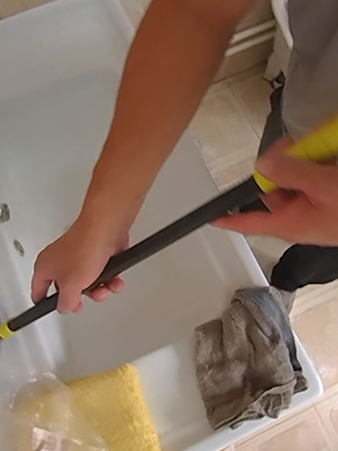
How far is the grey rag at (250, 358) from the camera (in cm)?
54.6
